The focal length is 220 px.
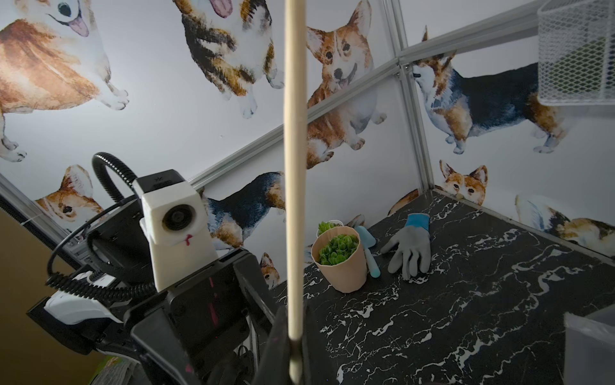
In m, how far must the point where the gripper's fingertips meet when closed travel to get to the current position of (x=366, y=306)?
0.509

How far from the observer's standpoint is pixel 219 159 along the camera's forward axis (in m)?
0.593

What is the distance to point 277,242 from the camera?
73.1cm

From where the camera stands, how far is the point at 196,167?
1.915 ft

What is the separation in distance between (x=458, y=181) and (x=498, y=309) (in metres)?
0.373

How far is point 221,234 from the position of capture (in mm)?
676

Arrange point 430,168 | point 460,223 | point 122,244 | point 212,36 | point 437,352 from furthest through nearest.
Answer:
point 430,168 → point 460,223 → point 212,36 → point 437,352 → point 122,244

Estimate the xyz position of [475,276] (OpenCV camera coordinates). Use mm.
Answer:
(390, 166, 472)

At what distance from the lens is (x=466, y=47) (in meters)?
0.468

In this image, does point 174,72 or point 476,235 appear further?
point 476,235

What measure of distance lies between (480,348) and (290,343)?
1.603 ft

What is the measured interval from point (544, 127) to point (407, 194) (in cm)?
40.2

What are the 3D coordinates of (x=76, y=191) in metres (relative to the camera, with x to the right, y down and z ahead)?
(-0.548, -0.009, 0.529)

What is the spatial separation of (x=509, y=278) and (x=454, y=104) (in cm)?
39.7

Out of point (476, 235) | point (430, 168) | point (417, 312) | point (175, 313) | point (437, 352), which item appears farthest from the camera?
point (430, 168)

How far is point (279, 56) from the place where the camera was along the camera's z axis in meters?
0.553

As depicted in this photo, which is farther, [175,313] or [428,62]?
[428,62]

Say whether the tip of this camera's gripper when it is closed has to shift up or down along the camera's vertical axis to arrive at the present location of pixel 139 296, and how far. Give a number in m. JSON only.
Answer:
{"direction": "down", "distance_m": 0.031}

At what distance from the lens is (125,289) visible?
19.1 cm

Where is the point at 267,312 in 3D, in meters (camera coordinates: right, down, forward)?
(-0.021, 0.073, 0.145)

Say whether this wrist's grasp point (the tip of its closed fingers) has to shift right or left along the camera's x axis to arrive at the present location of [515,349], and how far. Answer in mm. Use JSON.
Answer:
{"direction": "right", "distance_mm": 358}

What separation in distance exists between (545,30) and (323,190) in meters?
0.525

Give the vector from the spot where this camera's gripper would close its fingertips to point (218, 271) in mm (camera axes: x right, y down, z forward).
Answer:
(-67, 4, 74)

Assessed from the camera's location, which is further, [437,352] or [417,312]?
[417,312]

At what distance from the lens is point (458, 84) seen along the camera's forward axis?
52.3 cm

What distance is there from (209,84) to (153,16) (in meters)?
0.157

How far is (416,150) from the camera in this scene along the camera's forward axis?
0.724 metres
